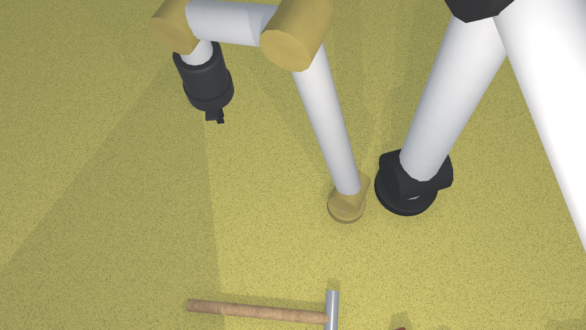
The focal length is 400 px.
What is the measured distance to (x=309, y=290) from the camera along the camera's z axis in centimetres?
84.9

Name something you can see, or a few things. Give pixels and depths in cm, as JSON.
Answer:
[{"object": "hammer", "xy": [273, 312], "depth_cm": 80.9}]

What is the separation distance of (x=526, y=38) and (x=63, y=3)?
4.229ft

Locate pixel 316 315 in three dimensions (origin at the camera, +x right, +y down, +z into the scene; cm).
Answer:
(4.7, 30.4, 80.4)

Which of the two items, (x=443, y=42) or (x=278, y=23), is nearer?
(x=278, y=23)

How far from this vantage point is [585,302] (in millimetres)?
822

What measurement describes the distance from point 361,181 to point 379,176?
12.4 cm

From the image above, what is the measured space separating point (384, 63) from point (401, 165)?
0.40 meters

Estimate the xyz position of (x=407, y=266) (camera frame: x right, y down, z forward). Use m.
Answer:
(0.247, 0.219, 0.863)

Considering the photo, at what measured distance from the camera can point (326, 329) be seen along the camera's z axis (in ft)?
2.61

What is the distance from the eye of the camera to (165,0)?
20.44 inches

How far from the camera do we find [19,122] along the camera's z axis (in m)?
1.04

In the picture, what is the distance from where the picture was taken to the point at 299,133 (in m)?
1.00

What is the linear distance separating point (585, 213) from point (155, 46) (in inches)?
42.23

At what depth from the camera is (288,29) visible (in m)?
0.43

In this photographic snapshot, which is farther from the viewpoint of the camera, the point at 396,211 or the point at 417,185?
the point at 396,211

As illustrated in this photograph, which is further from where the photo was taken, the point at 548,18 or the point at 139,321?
the point at 139,321

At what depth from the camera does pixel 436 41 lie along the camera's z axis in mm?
1108
